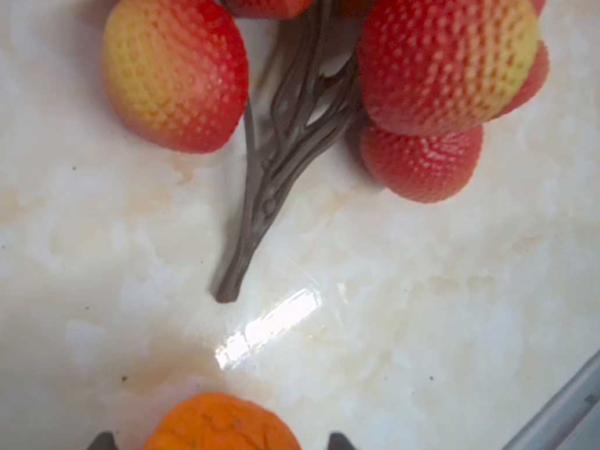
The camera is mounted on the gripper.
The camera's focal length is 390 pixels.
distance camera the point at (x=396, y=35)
Close to 100 millimeters.

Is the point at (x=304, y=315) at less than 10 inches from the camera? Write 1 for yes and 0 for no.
1

